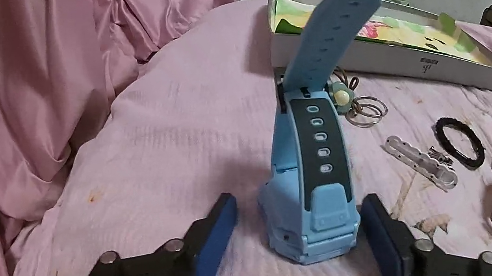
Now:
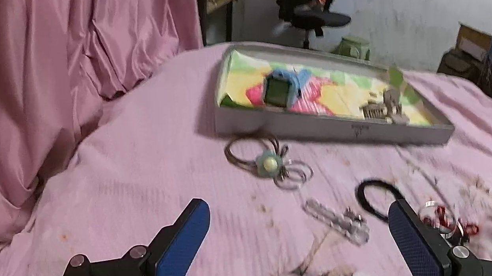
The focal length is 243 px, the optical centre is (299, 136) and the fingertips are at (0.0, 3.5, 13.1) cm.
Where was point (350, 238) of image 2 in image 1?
[436, 182]
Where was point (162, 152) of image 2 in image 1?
[211, 93]
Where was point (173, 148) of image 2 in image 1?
[223, 87]
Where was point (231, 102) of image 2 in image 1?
[289, 27]
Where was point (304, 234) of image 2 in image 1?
[390, 177]
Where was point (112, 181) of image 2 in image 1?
[151, 127]
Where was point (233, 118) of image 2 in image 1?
[291, 50]
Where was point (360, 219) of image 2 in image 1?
[446, 160]
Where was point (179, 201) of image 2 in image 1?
[237, 139]
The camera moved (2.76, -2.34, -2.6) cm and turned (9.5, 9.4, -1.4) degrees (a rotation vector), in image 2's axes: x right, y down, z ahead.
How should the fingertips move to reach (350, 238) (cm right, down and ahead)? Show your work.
Same point in image 1: (436, 182)
Lens distortion: too large to triangulate
Estimated depth: about 17.1 cm
Right of the camera: about 3.9 cm
Down from the camera: about 7.8 cm
From the fingertips = (right, down, depth) - fingertips = (3.9, 7.8, 17.1) - (0.0, 3.5, 13.1) = (3.9, 4.3, 4.0) cm
Between the fingers? no
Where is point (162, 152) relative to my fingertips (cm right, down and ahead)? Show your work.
Same point in image 1: (211, 93)
Lens distortion: too large to triangulate
Estimated depth: about 20.9 cm
Right of the camera: about -13.3 cm
Down from the camera: about 1.6 cm
From the fingertips = (right, down, depth) - fingertips = (-13.3, 1.6, 20.9) - (0.0, 3.5, 13.1) = (-13.3, -1.9, 7.8) cm
Between the fingers? no
